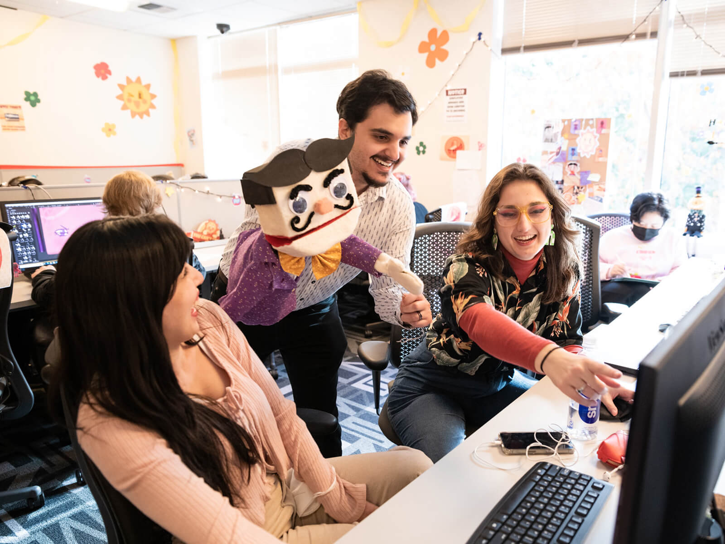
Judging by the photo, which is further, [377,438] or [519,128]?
[519,128]

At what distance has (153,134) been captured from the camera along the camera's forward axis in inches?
228

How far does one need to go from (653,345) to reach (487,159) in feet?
8.70

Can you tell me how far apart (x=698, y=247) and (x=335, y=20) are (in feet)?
11.8

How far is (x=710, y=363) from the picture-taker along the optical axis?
0.53 meters

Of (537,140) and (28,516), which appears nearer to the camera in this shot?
(28,516)

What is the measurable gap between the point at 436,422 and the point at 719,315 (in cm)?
81

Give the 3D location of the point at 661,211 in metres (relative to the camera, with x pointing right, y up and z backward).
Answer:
(1.72, 0.35, -2.96)

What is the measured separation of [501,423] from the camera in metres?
1.12

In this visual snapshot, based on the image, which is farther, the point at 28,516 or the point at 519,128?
the point at 519,128

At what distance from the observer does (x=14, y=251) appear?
2479 millimetres

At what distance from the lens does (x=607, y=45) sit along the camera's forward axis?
3.50 metres

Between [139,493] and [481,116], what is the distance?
12.1 feet

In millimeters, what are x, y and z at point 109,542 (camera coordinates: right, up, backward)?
(-423, -452, -859)

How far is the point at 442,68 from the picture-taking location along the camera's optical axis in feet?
13.1

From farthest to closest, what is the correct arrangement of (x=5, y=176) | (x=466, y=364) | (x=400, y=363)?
(x=5, y=176), (x=400, y=363), (x=466, y=364)

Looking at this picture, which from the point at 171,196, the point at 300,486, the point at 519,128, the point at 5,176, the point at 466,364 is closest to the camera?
the point at 300,486

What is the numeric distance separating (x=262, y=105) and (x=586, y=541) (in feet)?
17.8

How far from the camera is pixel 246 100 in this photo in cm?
562

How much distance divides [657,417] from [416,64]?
410cm

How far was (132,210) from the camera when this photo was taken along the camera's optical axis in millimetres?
2293

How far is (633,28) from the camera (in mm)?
3371

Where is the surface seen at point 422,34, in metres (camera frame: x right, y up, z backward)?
(0.47, 1.87, -4.04)
